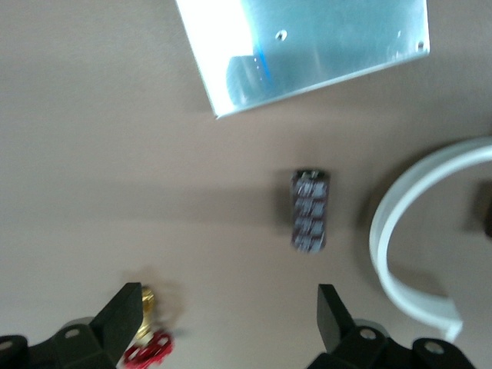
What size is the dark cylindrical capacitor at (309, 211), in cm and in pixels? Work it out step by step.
Actual span ≈ 6.6 cm
Edges: (309, 169), (309, 252)
Span in pixels = 252 - 169 = 83 px
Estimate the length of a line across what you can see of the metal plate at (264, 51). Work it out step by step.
Actual span ≈ 12.8 cm
Edges: (195, 58), (416, 58)
Span in pixels = 416 - 195 = 221 px
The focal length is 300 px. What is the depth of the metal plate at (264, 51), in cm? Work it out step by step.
Depth = focal length · actual span / span in pixels = 300 · 12.8 / 221 = 17.4 cm
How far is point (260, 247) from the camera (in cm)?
27.2
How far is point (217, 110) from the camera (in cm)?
19.0
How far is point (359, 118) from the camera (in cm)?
22.1
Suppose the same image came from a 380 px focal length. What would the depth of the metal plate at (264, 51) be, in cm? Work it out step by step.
Depth = focal length · actual span / span in pixels = 380 · 12.8 / 221 = 22.0 cm
